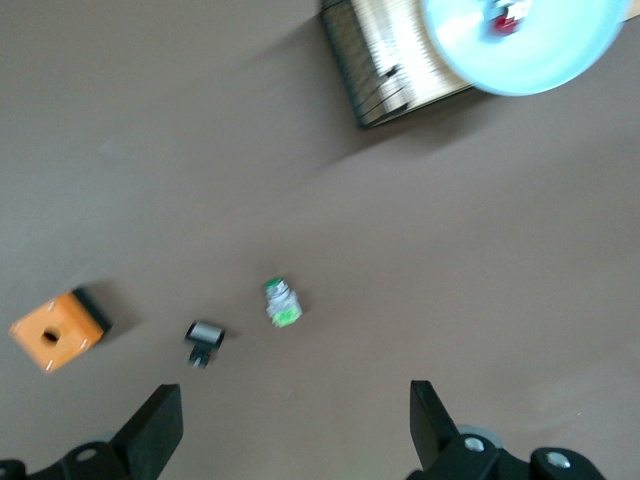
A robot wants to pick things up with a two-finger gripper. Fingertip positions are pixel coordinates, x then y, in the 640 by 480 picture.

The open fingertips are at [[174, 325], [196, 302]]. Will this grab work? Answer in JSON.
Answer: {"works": false, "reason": "misses"}

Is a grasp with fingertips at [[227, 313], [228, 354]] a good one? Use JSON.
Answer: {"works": false, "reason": "slips"}

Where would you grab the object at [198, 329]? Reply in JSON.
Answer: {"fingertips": [[200, 350], [215, 316]]}

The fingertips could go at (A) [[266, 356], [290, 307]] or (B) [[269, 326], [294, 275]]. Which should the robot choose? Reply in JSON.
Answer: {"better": "B", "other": "finger_hits_object"}

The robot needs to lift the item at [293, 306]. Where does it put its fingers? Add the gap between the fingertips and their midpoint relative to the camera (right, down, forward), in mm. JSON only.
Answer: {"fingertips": [[262, 307], [299, 290]], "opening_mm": 60, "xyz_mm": [-62, 81, 572]}

